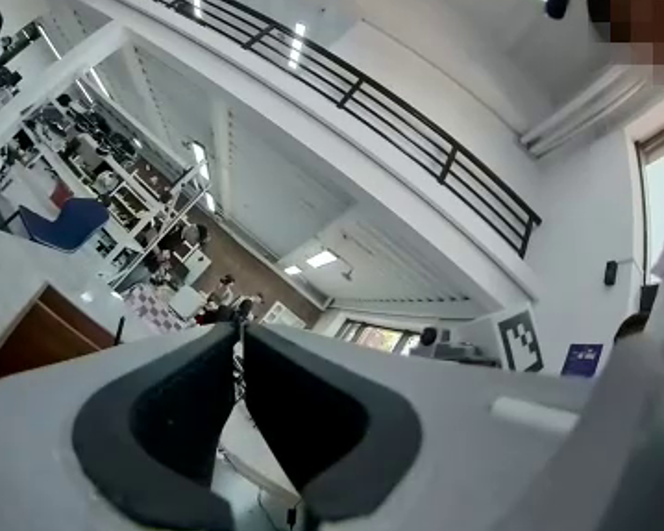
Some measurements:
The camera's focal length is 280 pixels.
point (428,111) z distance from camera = 3.24 m.
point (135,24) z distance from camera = 1.80 m.
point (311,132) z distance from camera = 2.30 m.
